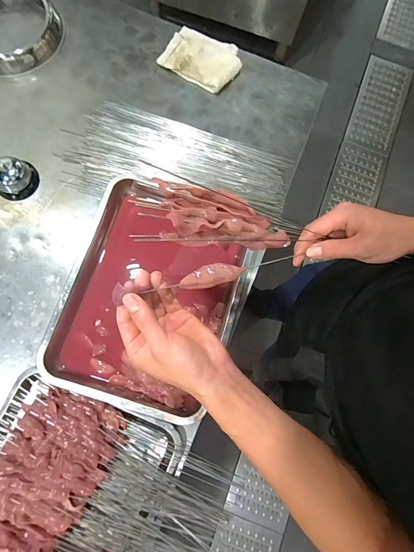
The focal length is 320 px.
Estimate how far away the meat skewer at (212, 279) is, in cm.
33.7
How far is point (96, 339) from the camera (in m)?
0.54
